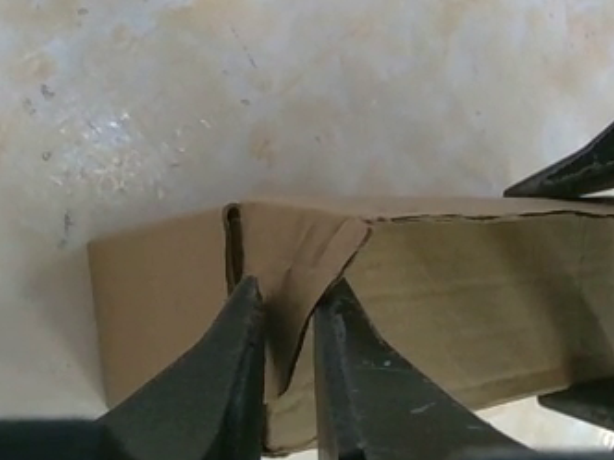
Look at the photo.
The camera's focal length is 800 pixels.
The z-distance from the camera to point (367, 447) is 7 centimeters.
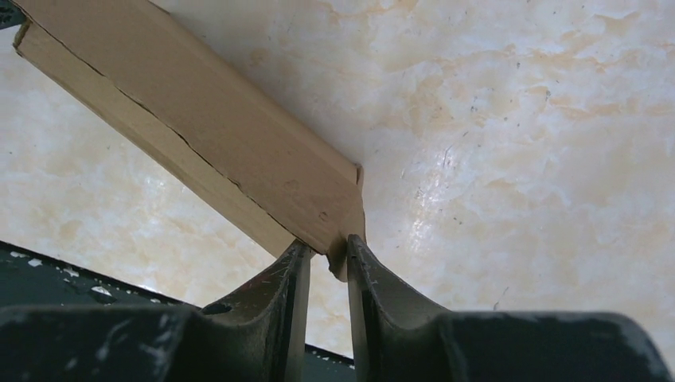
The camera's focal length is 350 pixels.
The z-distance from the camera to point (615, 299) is 27 centimeters.
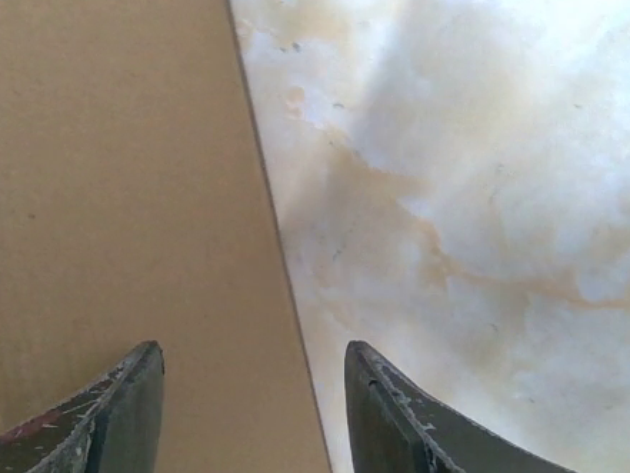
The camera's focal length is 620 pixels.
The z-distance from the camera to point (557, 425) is 14 centimeters.
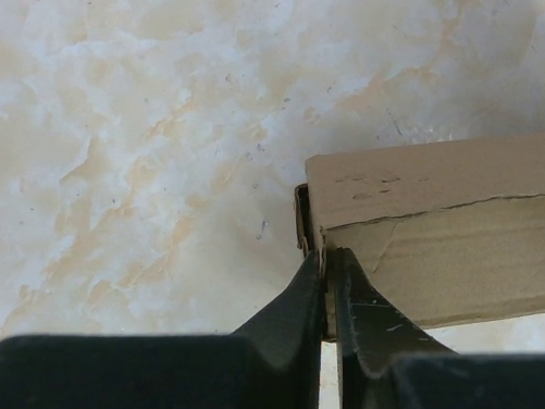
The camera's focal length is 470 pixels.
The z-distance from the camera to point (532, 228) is 16 centimeters.
